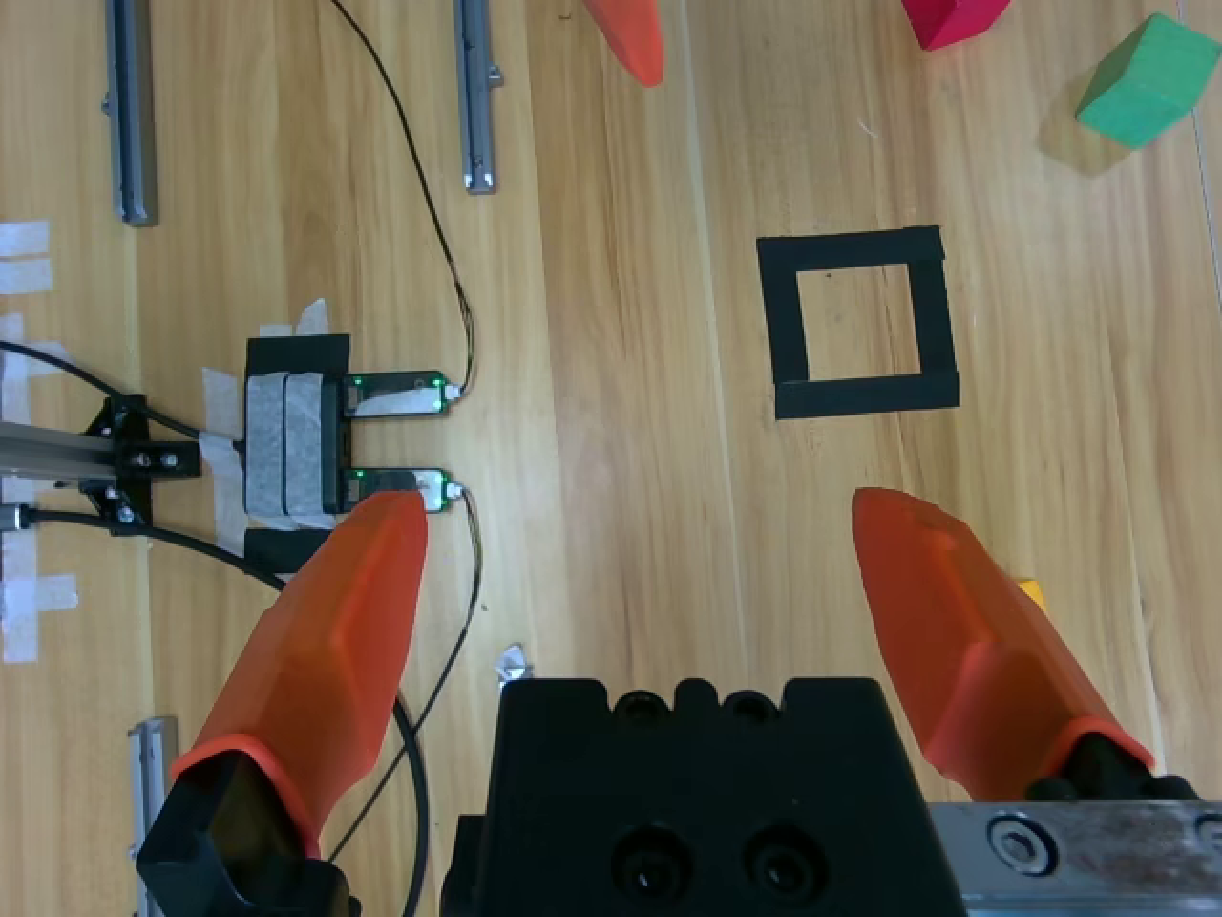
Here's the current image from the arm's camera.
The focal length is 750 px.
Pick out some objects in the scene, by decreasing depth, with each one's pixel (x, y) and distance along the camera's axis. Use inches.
- black square tape outline: [781, 258], 16.3 in
- green block: [1161, 71], 15.0 in

